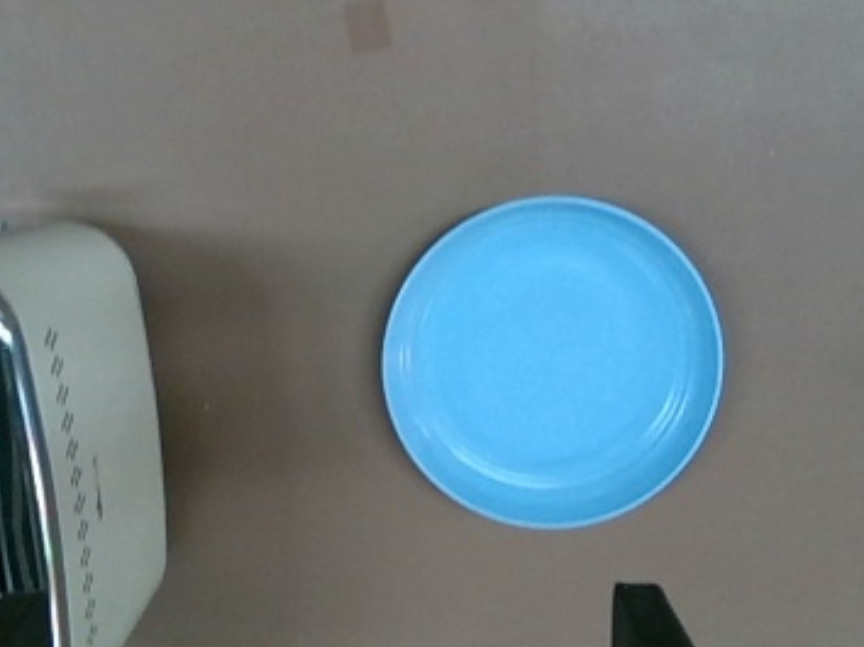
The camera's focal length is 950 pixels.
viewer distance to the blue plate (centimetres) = 56.9
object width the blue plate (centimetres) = 19.8
